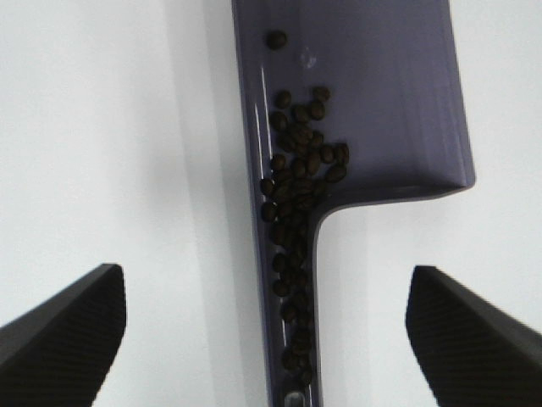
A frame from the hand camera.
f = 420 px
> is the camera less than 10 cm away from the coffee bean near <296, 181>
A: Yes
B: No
B
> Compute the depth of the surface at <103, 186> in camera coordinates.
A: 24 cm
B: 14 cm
A
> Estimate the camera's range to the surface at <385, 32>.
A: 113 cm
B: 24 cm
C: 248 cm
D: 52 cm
B
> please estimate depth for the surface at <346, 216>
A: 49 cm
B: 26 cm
B
